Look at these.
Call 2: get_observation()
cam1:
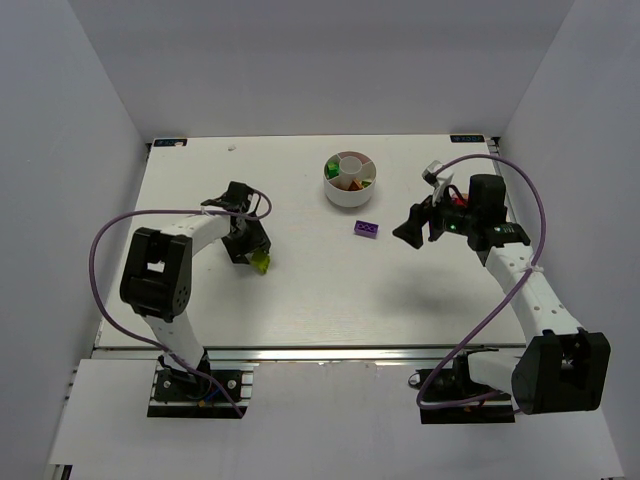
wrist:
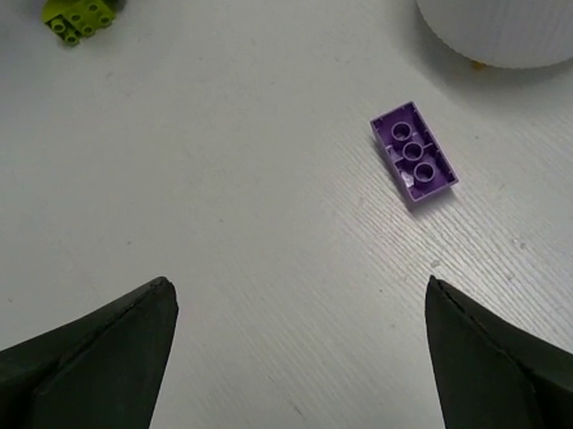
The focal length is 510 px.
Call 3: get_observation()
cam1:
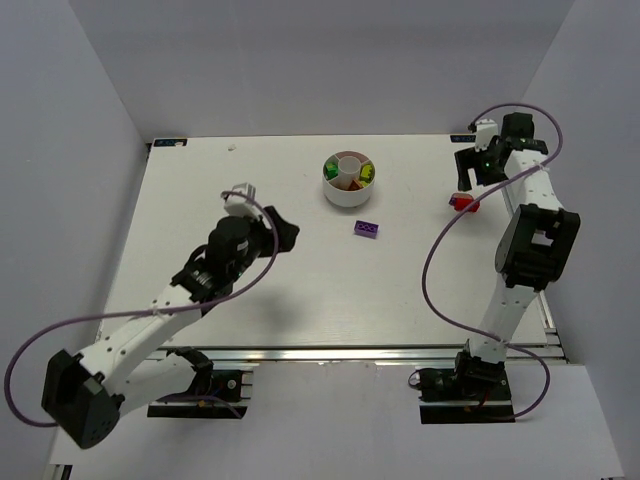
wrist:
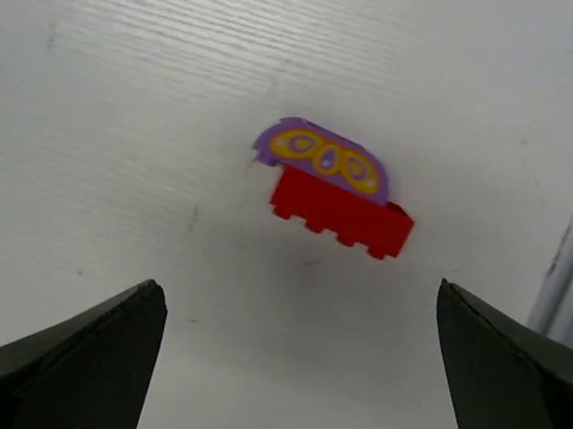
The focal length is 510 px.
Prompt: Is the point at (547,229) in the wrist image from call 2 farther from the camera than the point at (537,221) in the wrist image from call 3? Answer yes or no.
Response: yes

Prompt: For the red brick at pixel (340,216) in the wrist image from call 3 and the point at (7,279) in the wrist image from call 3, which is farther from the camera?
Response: the point at (7,279) in the wrist image from call 3

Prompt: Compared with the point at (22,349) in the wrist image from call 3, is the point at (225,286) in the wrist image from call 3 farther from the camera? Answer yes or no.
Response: yes

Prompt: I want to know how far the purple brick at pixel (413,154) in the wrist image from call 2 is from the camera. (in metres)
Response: about 0.337 meters

